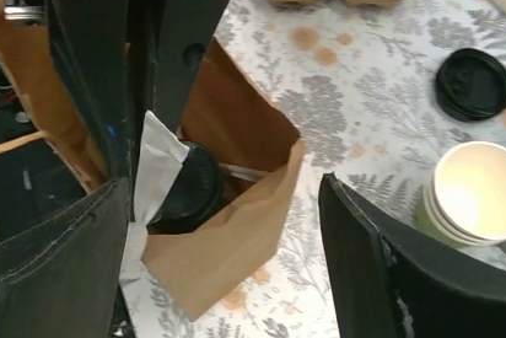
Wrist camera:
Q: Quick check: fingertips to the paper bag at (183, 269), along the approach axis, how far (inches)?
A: Approximately 2.3 inches.
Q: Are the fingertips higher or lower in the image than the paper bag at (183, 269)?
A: Higher.
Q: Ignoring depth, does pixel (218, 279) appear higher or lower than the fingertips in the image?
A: Lower.
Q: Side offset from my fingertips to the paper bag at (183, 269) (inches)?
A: Left: 1.2 inches.
